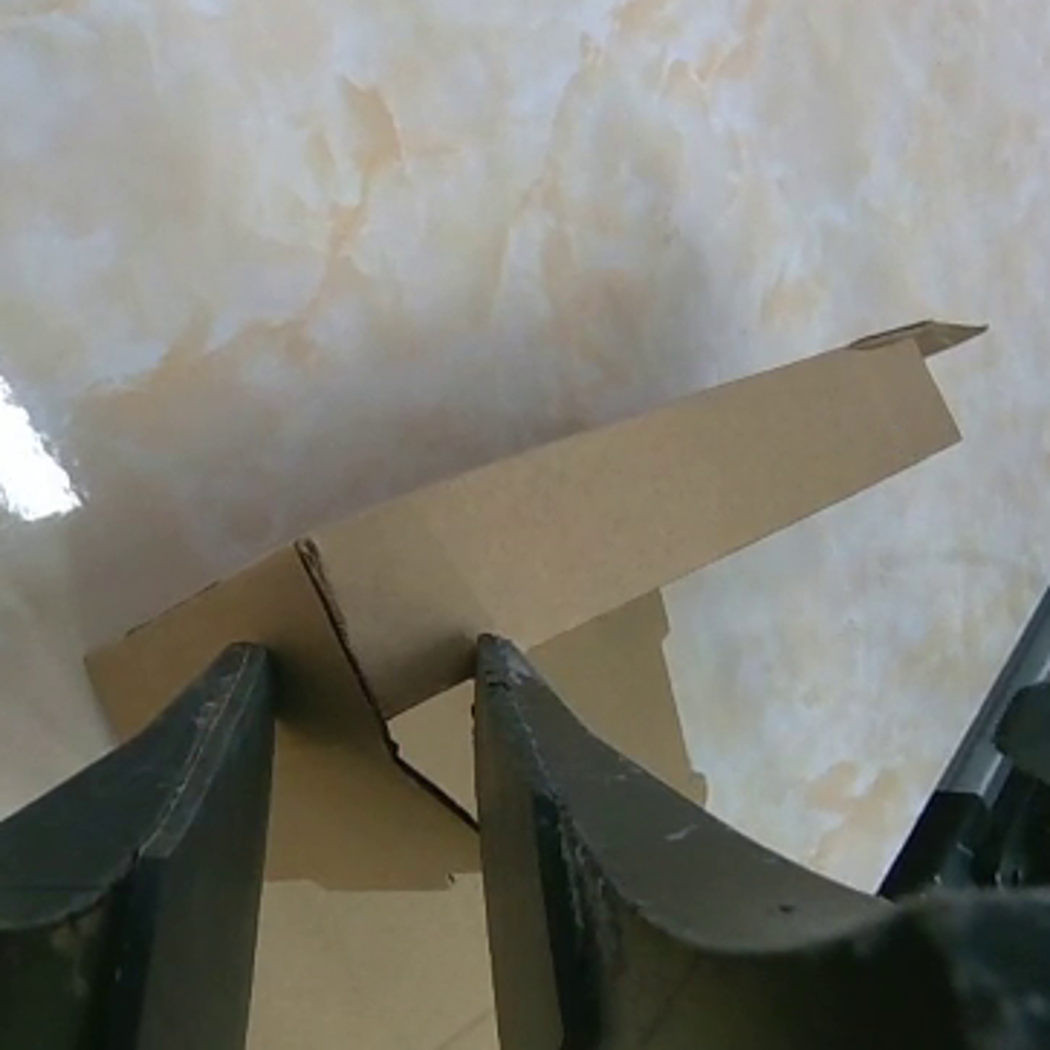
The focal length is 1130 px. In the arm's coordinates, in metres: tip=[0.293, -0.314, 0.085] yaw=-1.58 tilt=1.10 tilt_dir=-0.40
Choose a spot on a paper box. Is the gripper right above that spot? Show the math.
Paper box: at (556, 545)
Spot straight below the gripper: (369, 670)
Offset right in the image ~ 0.026 m
Offset up in the image ~ 0.017 m
Image right, in the arm's axes = (cos(yaw), sin(yaw)) = (cos(-1.58), sin(-1.58)) = (-0.009, -1.000)
Image up, in the arm's axes = (-sin(yaw), cos(yaw)) = (1.000, -0.009)
Move = offset right * image right + offset up * image up = 0.026 * (-0.009, -1.000) + 0.017 * (1.000, -0.009) = (0.017, -0.026) m
Target = tip + move = (0.293, -0.314) + (0.017, -0.026) = (0.310, -0.340) m
Distance to move = sqrt(0.017**2 + (-0.026)**2) = 0.031 m
Lined up (within 0.02 m)? 0.031 >= 0.02, so no
